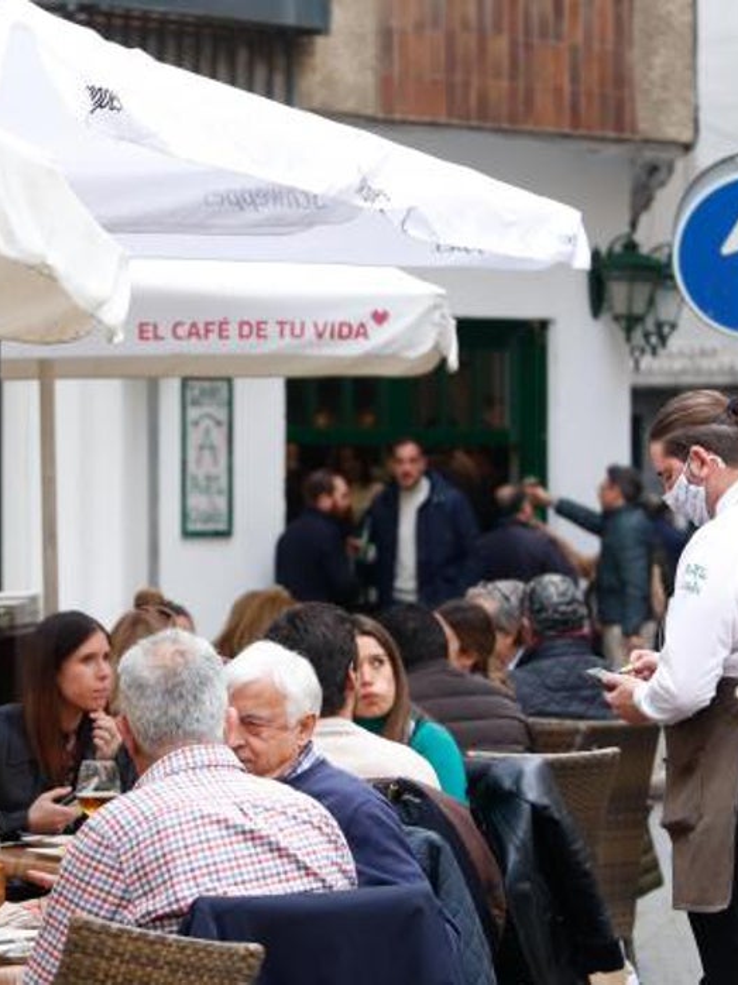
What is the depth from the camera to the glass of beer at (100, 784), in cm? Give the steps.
Edge pixels: (92, 759), (92, 814)
Actual size across the view: about 15.5 cm
Size in the image = 814 - 759 = 55 px
Focal length: about 3190 px
Distance from the camera = focal length * actual size / size in the image = 3190 * 15.5 / 55 = 899.0 cm
